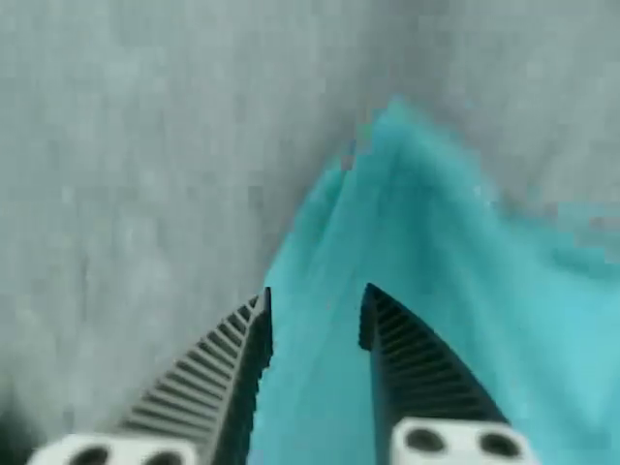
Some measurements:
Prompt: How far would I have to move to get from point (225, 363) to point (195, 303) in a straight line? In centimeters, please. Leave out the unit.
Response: 8.5

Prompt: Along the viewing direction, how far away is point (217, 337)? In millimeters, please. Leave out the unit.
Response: 103

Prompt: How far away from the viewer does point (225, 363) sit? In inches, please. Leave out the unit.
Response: 3.8

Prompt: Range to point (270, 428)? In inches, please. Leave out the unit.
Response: 7.1

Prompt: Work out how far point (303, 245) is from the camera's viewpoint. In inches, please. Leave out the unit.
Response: 7.2

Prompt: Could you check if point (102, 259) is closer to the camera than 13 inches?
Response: yes

